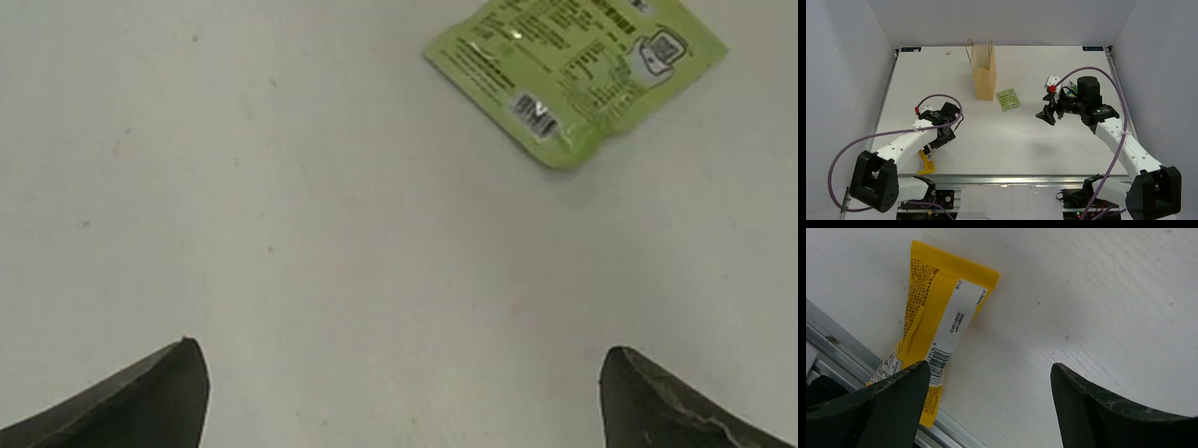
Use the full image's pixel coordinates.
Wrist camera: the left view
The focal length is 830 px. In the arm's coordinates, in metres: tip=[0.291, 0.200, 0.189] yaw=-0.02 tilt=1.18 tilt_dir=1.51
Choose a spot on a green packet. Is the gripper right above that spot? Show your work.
Green packet: at (576, 47)
Going straight down, the gripper lands at: (366, 445)
Error right in the image ~ 0.083 m
Error up in the image ~ 0.167 m
Image right, in the arm's axes = (cos(yaw), sin(yaw)) = (cos(-0.02), sin(-0.02)) = (1.000, -0.020)
Image up, in the arm's axes = (-sin(yaw), cos(yaw)) = (0.020, 1.000)
Move = error right * image right + error up * image up = 0.083 * (1.000, -0.020) + 0.167 * (0.020, 1.000) = (0.086, 0.165) m
Target = tip + move = (0.291, 0.200) + (0.086, 0.165) = (0.377, 0.365) m
Length of the move = sqrt(0.086**2 + 0.165**2) = 0.186 m
Lined up (within 0.02 m)? 0.186 >= 0.02, so no
